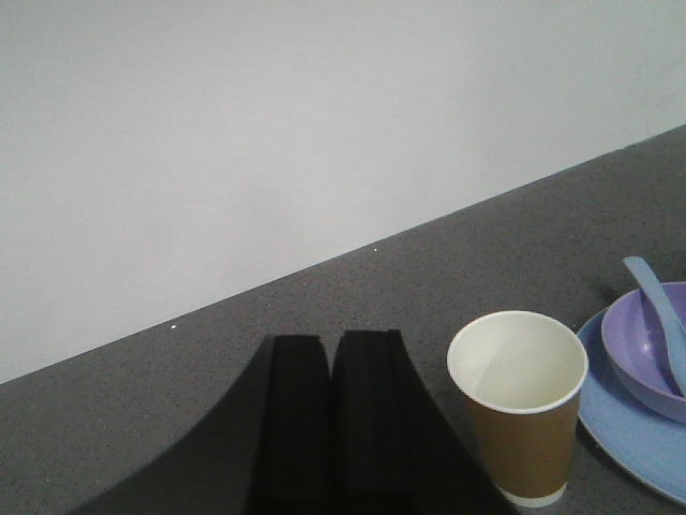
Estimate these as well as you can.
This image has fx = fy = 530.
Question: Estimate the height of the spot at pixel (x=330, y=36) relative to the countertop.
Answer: 28 centimetres.

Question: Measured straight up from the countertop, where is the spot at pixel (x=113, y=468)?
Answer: 0 centimetres.

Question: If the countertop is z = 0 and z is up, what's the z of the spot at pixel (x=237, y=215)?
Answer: 11 centimetres.

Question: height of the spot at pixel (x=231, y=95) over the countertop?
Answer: 26 centimetres.

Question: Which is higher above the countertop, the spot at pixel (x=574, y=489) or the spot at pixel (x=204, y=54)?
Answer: The spot at pixel (x=204, y=54).

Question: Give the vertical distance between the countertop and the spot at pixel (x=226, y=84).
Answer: 27 centimetres.

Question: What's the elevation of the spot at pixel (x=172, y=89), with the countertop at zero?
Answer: 28 centimetres.

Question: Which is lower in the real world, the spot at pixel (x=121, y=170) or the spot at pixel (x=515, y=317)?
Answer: The spot at pixel (x=515, y=317).

